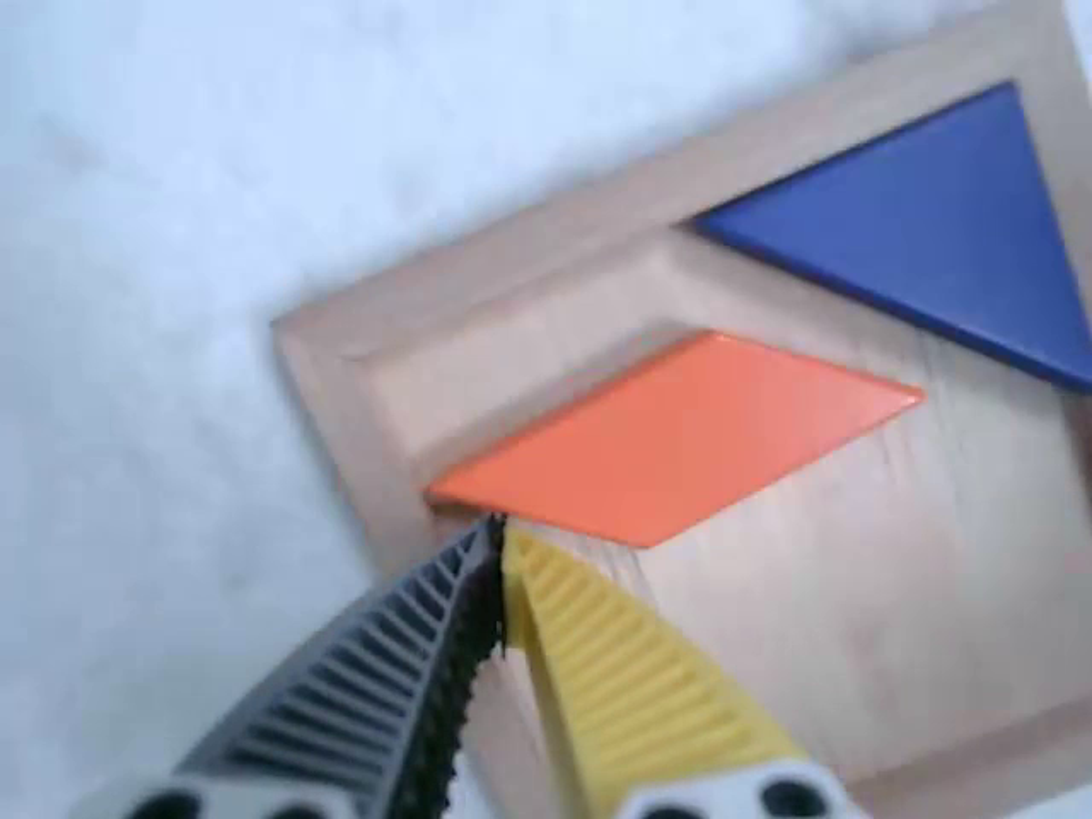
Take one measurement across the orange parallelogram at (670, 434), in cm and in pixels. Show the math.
Real size ≈ 2.6 cm
Edges: (634, 365), (713, 514)
Size in the image = √((713 − 634)² + (514 − 365)²) = 169 px
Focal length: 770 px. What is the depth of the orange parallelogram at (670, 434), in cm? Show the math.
Depth = focal length × real size / size in the image = 770 × 2.6 / 169 = 11.8 cm
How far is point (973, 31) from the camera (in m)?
0.112
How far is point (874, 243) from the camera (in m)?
0.115
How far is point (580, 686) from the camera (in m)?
0.092
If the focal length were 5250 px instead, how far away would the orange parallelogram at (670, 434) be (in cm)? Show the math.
Depth = focal length × real size / size in the image = 5250 × 2.6 / 169 = 80.8 cm
